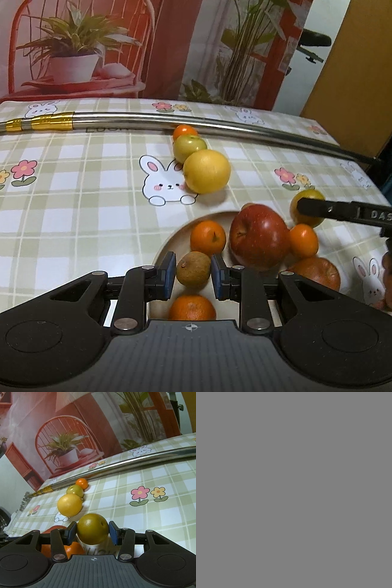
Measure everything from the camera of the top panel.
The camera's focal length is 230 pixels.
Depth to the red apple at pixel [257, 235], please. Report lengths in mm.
191 millimetres
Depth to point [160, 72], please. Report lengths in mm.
606 millimetres
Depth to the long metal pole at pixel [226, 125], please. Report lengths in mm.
390 millimetres
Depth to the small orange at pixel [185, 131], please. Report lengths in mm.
331 millimetres
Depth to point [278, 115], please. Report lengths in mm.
588 millimetres
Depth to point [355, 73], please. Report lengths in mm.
488 millimetres
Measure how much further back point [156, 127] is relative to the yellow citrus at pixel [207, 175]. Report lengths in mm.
102 millimetres
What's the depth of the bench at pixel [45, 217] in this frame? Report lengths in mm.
208 millimetres
